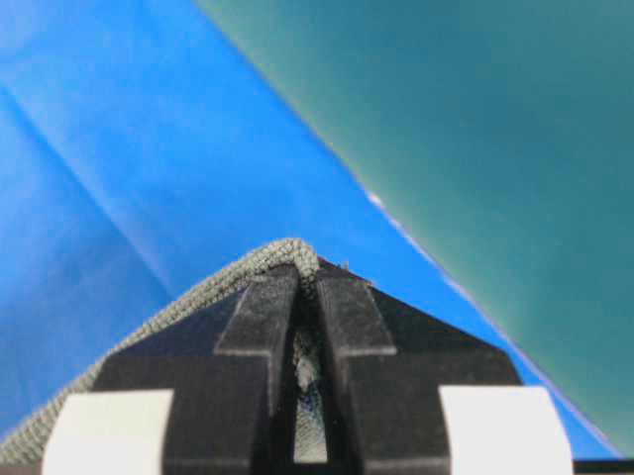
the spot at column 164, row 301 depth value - 38 centimeters
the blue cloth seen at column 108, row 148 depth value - 42 centimeters
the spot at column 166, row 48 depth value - 46 centimeters
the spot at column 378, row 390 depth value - 8 centimeters
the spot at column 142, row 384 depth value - 8 centimeters
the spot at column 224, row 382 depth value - 8 centimeters
